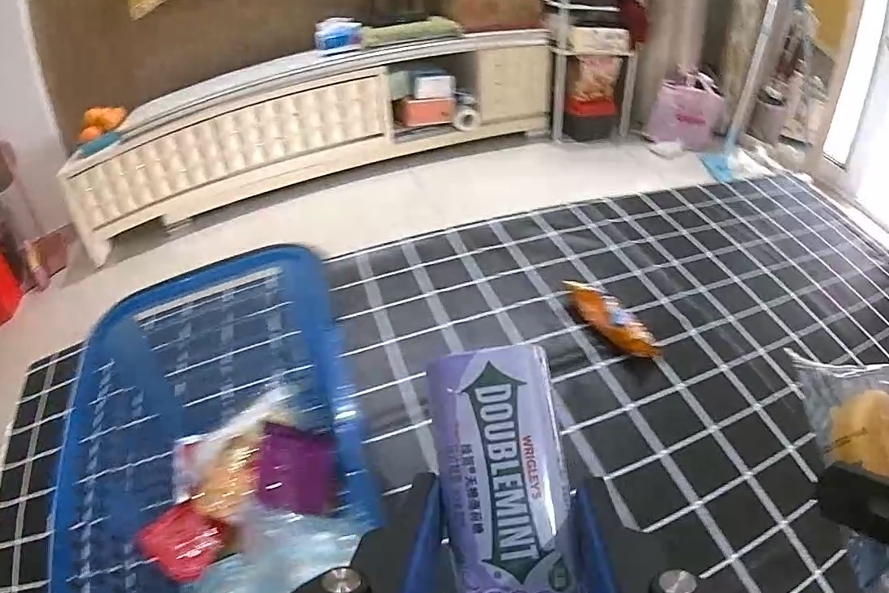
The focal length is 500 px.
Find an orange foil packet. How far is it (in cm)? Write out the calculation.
Position in the image: (595, 305)
Endpoints: (566, 283), (656, 357)
Apparent size = √((656 − 566)² + (357 − 283)²) = 117 px
Real size ≈ 10.5 cm
Distance from the camera = focal length × real size / apparent size = 500 × 10.5 / 117 = 44.9 cm
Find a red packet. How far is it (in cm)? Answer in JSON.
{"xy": [181, 539], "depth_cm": 25.1}
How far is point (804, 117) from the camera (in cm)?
229.1
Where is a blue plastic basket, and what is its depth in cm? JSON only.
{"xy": [185, 352], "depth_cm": 41.4}
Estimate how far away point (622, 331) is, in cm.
40.7
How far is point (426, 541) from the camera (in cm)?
9.5
